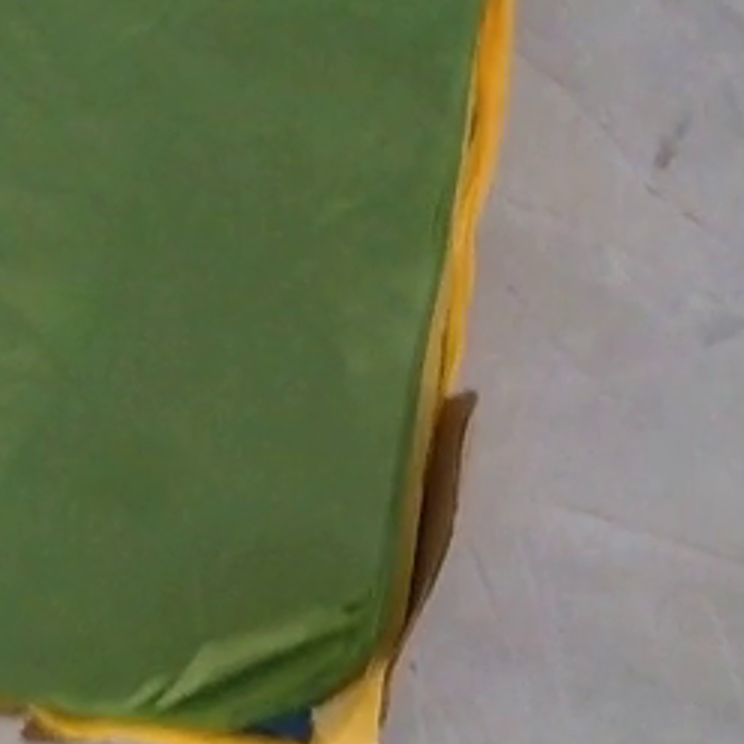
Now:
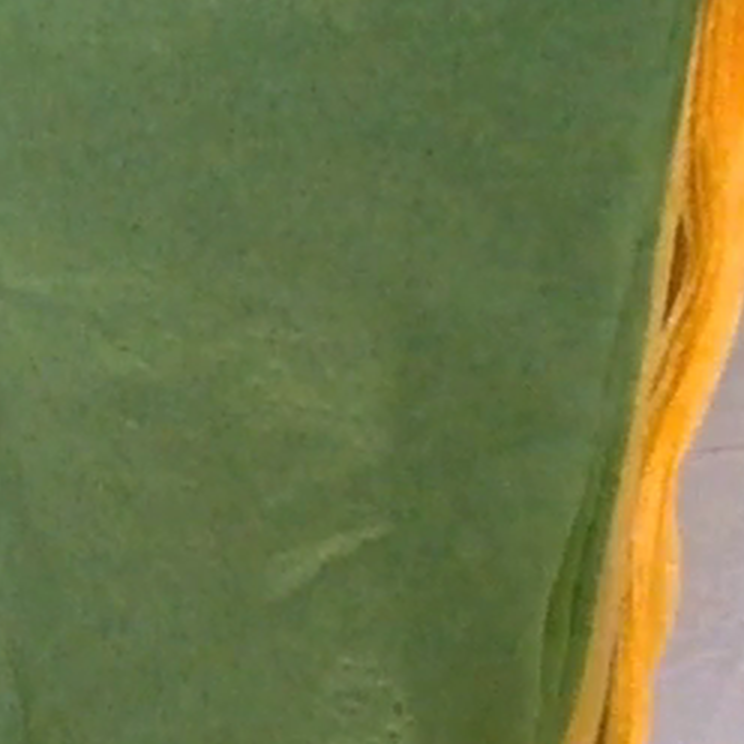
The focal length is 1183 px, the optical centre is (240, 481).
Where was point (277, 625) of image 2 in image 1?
[320, 235]
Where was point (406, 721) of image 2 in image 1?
[375, 276]
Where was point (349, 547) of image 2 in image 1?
[350, 206]
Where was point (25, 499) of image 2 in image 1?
[210, 180]
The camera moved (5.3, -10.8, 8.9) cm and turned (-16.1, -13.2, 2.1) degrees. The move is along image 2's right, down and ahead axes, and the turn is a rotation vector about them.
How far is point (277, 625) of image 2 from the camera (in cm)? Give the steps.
In image 1: (320, 235)
Lens distortion: small
With the camera's turn undone = (320, 235) rotated by (16.1, 13.2, -2.1) degrees = (613, -176)
Parallax in y = -176 - 625 = -801 px
Pixels from centre = -176 - 481 = -657 px
Depth = (focal length × move down - pixels from centre × move ahead) / parallax = (1183 × (-10.8) - (-657) × 8.9) / (-801) = (-12776.4 - (-5847.3)) / (-801) = -6929.1 / (-801) = 8.7 cm
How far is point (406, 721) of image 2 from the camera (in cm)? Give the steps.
In image 1: (375, 276)
Lens distortion: small
With the camera's turn undone = (375, 276) rotated by (16.1, 13.2, -2.1) degrees = (679, -131)
Parallax in y = -131 - 721 = -852 px
Pixels from centre = -131 - 481 = -612 px
Depth = (focal length × move down - pixels from centre × move ahead) / parallax = (1183 × (-10.8) - (-612) × 8.9) / (-852) = (-12776.4 - (-5446.8)) / (-852) = -7329.6 / (-852) = 8.6 cm
